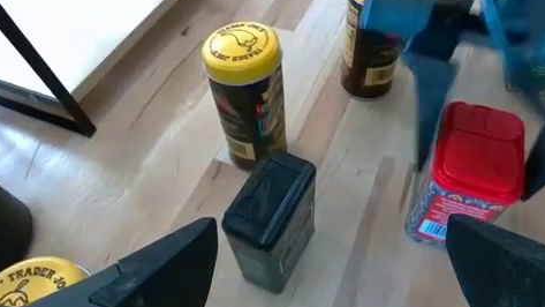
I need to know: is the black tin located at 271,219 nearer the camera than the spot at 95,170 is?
yes
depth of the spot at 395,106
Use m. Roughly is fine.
roughly 0.34 m
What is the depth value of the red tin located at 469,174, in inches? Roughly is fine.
roughly 8 in
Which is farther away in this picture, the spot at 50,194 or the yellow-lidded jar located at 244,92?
the spot at 50,194
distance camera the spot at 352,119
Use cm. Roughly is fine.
roughly 33 cm
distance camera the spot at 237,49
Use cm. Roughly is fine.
roughly 23 cm
